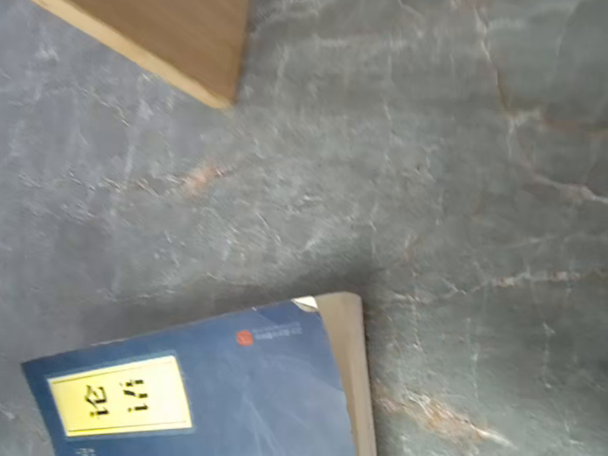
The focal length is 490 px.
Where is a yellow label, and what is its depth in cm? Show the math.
Pixel: (128, 398)
Edges: (113, 366), (126, 432)
Apparent size = sqrt((126 - 113)**2 + (432 - 366)**2) = 67 px
True size ~ 3.1 cm
Depth = focal length * true size / apparent size = 490 * 3.1 / 67 = 22.7 cm
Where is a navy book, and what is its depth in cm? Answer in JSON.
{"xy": [210, 422], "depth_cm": 20.7}
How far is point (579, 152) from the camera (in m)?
0.16
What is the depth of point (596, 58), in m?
0.16
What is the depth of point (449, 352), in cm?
17.5
